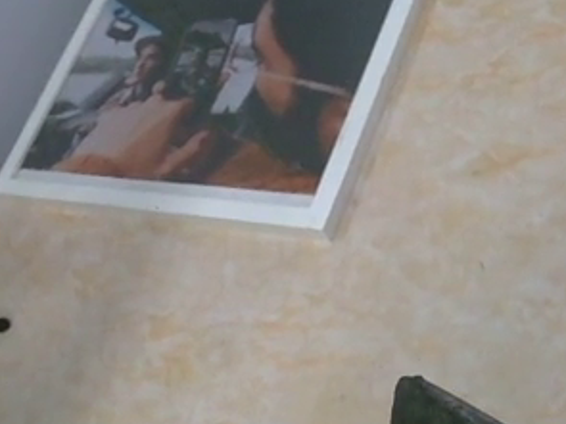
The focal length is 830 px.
[request] How far off is the spot at (x=208, y=233) from whoever took this picture?
[reply] Approximately 0.774 meters
[request] How far off is the spot at (x=451, y=282) from whoever took this picture?
[reply] Approximately 0.645 meters
[request] How far off is the spot at (x=48, y=56) from whoever took this picture?
[reply] Approximately 1.065 meters
[request] How far off is the spot at (x=367, y=77) from whoever took this picture?
[reply] Approximately 0.784 meters
[request] How far off is the spot at (x=478, y=183) from whoever took this picture?
[reply] Approximately 0.682 meters
